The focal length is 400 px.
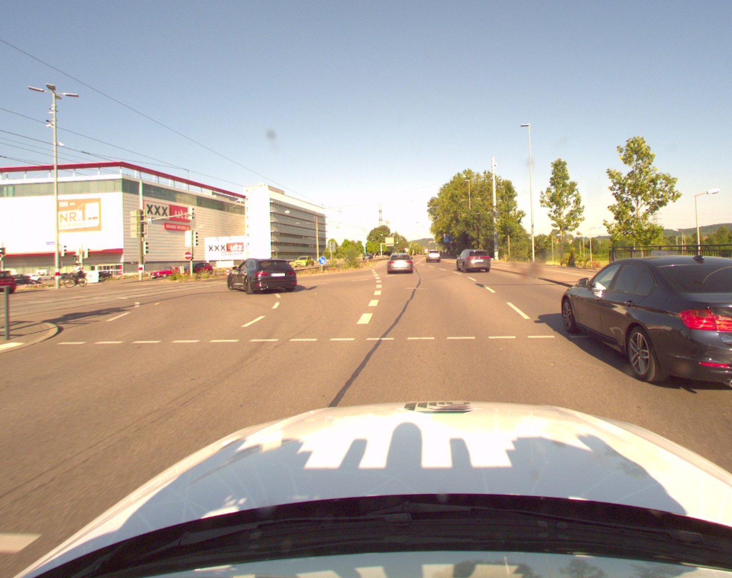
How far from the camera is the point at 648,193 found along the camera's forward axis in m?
17.8

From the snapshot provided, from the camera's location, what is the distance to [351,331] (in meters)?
8.23

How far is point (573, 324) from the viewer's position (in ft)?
21.9

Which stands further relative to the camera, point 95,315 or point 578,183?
point 578,183

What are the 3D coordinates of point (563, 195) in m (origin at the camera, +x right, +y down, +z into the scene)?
(14.98, -6.92, 27.99)

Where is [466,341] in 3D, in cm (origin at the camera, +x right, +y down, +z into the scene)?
(176, 89, 683)

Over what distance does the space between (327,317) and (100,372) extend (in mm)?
4729

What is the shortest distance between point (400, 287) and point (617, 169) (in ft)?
43.0

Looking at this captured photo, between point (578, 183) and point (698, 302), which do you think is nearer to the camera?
point (698, 302)

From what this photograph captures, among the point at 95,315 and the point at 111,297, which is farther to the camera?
the point at 111,297

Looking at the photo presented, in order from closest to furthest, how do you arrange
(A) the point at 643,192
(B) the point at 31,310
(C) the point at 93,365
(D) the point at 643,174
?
(C) the point at 93,365
(B) the point at 31,310
(D) the point at 643,174
(A) the point at 643,192

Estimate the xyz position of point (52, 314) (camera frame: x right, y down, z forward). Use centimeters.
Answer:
(-866, 62, 1325)

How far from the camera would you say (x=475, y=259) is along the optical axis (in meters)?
26.0

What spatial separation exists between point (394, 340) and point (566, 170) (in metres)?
28.9

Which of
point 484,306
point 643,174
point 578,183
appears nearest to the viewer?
point 484,306

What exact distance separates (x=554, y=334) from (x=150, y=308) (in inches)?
481

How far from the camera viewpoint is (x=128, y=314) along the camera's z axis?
12.5 meters

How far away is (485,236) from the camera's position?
185ft

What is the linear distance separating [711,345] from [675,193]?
19691mm

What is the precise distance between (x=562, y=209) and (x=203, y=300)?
84.8ft

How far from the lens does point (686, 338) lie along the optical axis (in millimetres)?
3391

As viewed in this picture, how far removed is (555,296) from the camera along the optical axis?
12.0 meters

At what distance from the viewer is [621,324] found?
480 centimetres
